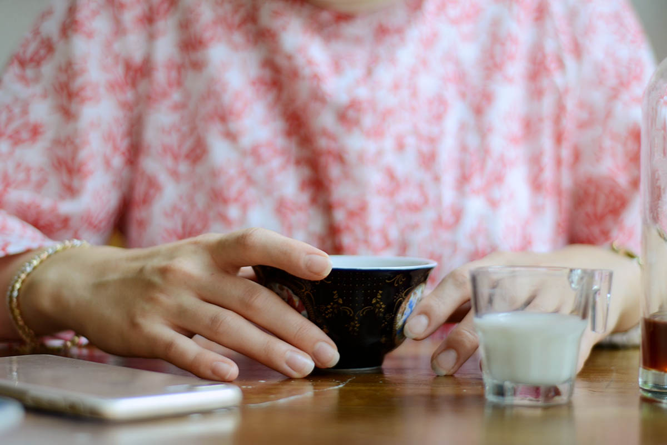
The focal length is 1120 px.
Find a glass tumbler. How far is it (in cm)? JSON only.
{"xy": [534, 329], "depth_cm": 48.0}
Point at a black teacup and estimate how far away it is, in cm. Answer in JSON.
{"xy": [357, 303], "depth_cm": 55.6}
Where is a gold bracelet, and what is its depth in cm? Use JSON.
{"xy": [16, 291], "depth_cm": 68.3}
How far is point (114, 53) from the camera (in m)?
0.878
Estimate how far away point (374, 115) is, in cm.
86.7
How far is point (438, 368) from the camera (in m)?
0.561
